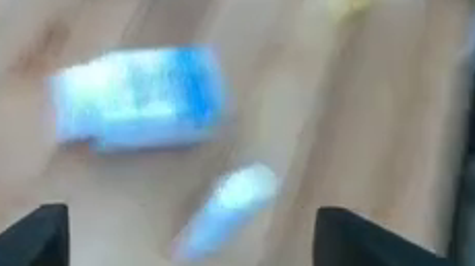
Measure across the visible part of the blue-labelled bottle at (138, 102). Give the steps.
Actual span ≈ 5.7 cm
Opposite edges: (134, 48), (142, 149)
Span in the image = √((142 - 134)² + (149 - 48)²) = 101 px
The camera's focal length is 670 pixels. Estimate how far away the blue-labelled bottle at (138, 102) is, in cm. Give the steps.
Depth = focal length × actual span / span in the image = 670 × 5.7 / 101 = 37.8 cm
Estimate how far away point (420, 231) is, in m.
0.411
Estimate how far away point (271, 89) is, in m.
0.439
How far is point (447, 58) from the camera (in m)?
0.499
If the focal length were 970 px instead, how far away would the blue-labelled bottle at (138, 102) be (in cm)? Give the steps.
Depth = focal length × actual span / span in the image = 970 × 5.7 / 101 = 54.7 cm
